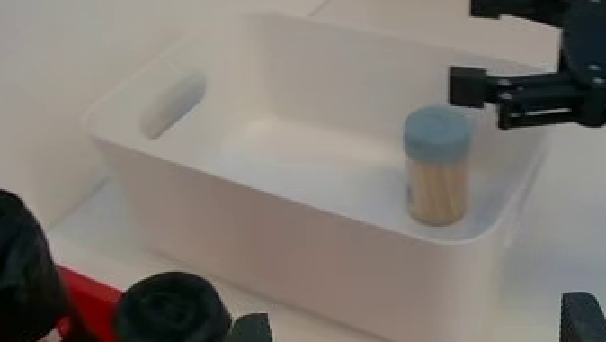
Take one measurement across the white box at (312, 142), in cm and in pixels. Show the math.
True span ≈ 22.0 cm
Edges: (262, 294), (352, 26)
Span in the image = √((352 − 262)² + (294 − 26)²) = 283 px
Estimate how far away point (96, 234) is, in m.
0.553
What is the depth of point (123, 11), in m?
0.579
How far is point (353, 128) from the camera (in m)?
0.623
